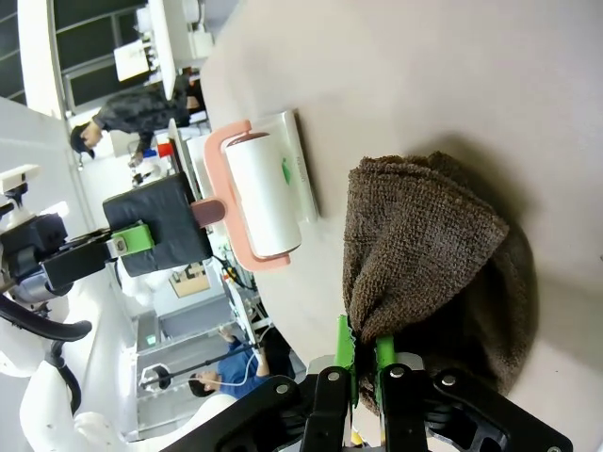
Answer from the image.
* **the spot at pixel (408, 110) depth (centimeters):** 16.6
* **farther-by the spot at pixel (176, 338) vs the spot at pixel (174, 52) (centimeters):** 412.1
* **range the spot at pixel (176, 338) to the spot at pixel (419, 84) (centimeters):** 582.3
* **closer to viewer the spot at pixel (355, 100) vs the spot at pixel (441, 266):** spot at pixel (441, 266)
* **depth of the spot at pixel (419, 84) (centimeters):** 15.1
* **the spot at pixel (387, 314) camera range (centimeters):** 12.8
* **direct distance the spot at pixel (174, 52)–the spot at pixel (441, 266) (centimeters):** 141.3
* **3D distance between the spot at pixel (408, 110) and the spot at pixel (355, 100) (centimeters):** 5.0
